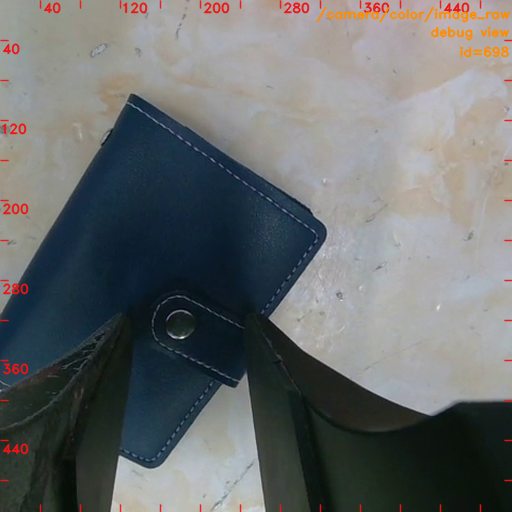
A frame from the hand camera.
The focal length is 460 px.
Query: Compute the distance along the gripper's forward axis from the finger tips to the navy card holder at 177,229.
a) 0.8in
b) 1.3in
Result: a) 0.8in
